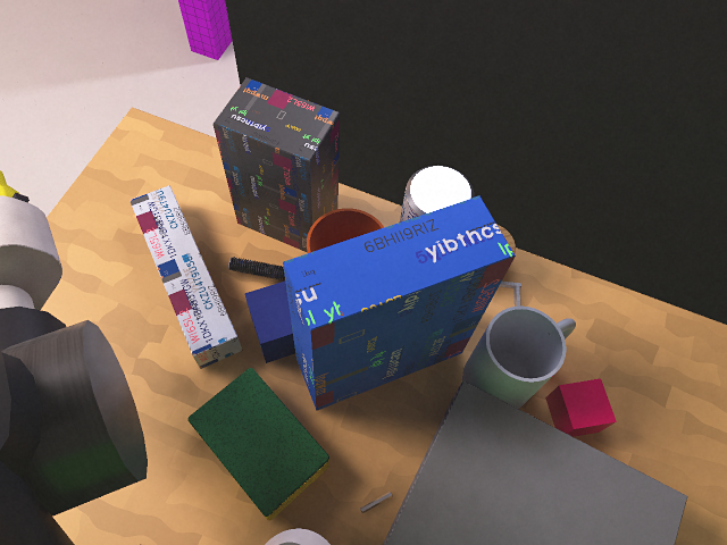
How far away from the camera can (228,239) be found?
2.290 feet

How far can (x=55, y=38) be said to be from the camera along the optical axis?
184.8 centimetres

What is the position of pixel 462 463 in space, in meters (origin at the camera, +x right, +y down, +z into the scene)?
(0.086, 0.166, 0.540)

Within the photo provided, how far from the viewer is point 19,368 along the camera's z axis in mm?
325

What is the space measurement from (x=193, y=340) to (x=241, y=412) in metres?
0.087

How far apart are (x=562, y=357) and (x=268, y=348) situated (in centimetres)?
27.0

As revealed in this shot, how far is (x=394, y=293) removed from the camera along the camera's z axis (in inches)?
17.38

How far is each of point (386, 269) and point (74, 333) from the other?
0.208 metres

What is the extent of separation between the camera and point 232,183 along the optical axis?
0.633m

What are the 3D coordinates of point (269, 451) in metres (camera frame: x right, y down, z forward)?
(-0.084, 0.159, 0.555)

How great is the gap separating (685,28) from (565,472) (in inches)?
19.71

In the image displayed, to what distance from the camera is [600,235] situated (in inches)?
41.02

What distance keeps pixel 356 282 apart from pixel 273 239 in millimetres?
278

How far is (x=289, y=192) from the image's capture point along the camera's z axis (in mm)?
601

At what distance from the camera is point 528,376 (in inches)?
24.99

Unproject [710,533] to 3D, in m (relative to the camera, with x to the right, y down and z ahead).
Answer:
(0.321, 0.241, 0.580)

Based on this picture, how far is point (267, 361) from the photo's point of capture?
24.84 inches
